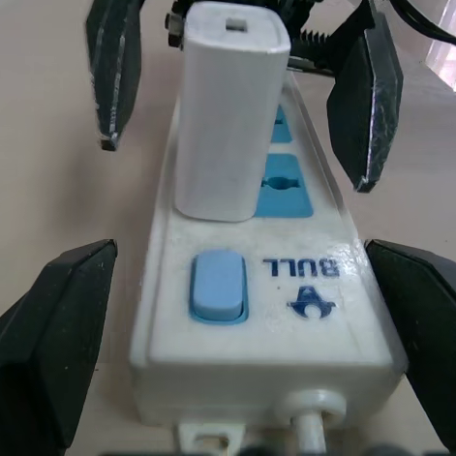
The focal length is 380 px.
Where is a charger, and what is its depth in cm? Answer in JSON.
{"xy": [227, 107], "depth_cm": 8.5}
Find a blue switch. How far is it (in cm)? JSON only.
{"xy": [219, 281], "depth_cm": 8.5}
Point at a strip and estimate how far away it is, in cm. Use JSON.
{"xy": [281, 311], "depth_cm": 8.3}
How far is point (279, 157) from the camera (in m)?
0.129
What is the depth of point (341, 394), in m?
0.080
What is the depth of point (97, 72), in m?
0.100
